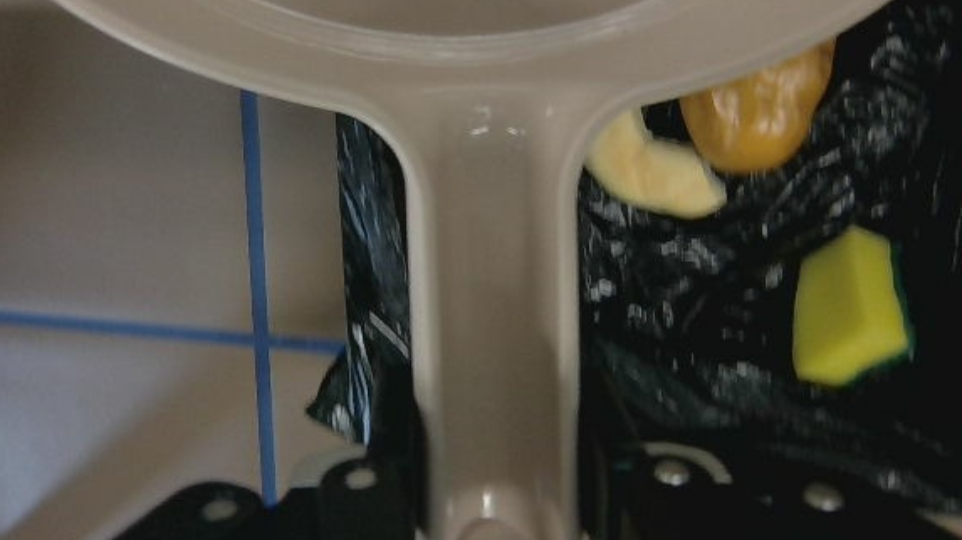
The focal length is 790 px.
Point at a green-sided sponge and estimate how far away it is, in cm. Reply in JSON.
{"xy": [852, 329], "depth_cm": 40.4}
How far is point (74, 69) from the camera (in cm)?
45.7
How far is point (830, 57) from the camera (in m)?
0.366
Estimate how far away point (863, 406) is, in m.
0.413
